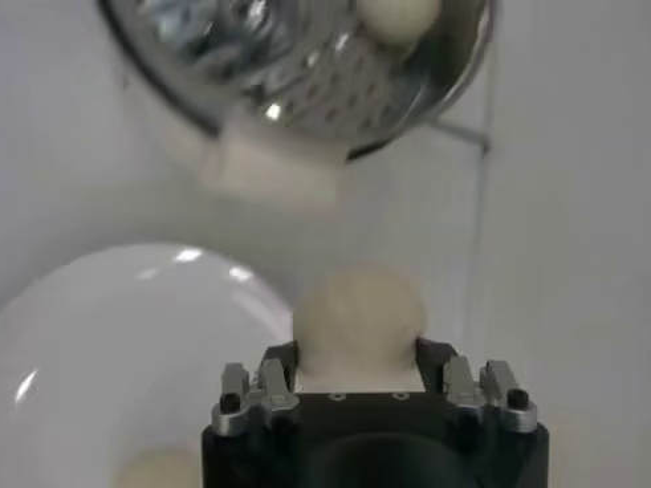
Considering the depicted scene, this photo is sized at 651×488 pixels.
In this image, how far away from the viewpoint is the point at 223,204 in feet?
1.53

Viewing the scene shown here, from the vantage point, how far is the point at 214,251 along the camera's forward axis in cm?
46.0

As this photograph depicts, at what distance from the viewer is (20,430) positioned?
381 millimetres

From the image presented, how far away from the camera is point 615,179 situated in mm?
700

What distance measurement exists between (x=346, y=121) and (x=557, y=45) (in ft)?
1.66

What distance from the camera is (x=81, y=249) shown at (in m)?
0.41

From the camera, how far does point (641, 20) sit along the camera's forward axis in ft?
2.40

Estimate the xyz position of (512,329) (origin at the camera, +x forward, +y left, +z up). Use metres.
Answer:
(0.601, -0.262, -0.120)

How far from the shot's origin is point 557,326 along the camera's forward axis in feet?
2.07

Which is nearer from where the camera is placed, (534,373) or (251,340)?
(251,340)

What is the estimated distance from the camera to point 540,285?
2.054ft

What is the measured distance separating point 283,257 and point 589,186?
20.17 inches

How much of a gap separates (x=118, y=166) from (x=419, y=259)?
358mm

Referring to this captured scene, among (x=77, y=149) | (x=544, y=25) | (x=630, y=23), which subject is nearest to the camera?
(x=77, y=149)

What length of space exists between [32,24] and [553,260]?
691mm

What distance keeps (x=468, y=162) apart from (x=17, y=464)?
1.950 ft

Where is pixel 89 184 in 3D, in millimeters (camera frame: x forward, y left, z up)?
(420, 224, 56)

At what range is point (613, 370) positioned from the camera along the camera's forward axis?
66.9cm

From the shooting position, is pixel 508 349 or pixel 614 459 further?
pixel 614 459

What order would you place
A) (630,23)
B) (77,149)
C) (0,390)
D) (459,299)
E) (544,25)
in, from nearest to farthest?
(0,390) → (77,149) → (459,299) → (544,25) → (630,23)

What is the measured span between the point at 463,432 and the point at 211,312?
1.130ft

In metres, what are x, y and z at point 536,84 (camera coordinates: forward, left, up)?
(0.649, -0.318, 0.240)

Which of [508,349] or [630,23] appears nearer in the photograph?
[508,349]
